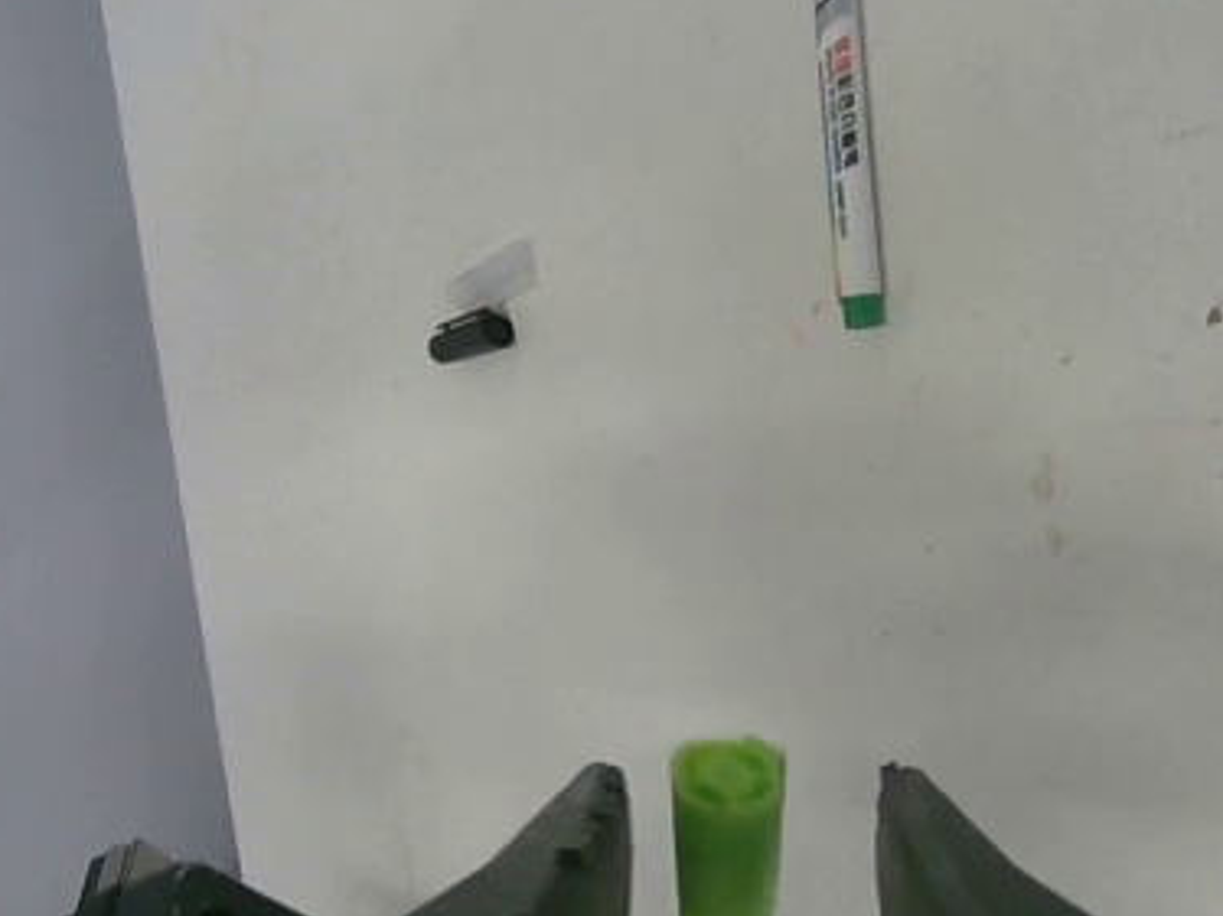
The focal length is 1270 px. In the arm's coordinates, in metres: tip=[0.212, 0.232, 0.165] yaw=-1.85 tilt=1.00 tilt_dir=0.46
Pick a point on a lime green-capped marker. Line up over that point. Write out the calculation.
Lime green-capped marker: pixel (722, 780)
Where the gripper would land: (755, 794)
Gap right in the picture ≈ 0.008 m (measured in the arm's xy plane; from this camera angle, the point appears left of the landing spot)
Gap up in the picture ≈ 0.006 m
Picture right, in the arm's axes = (cos(yaw), sin(yaw)) = (cos(-1.85), sin(-1.85)) = (-0.276, -0.961)
Picture up, in the arm's axes = (-sin(yaw), cos(yaw)) = (0.961, -0.276)
Move = gap right × picture right + gap up × picture up = 0.008 × (-0.276, -0.961) + 0.006 × (0.961, -0.276) = (0.004, -0.009) m
Target = tip + move = (0.212, 0.232) + (0.004, -0.009) = (0.216, 0.223) m
Distance to move = √(0.004² + (-0.009)²) = 0.010 m
Lined up before moving (within 0.02 m)? 0.010 < 0.02, so yes
